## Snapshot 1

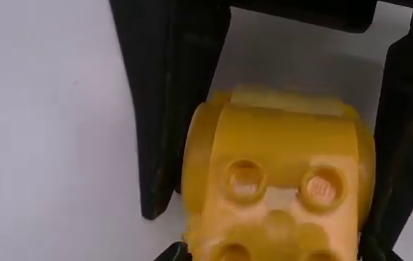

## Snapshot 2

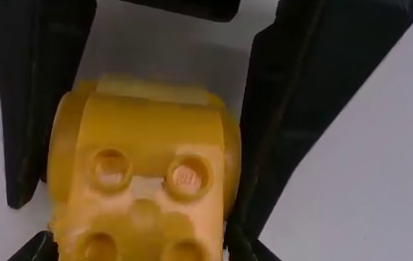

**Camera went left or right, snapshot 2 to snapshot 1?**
left

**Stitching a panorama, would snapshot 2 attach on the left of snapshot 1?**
no

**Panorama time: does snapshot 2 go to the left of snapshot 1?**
no

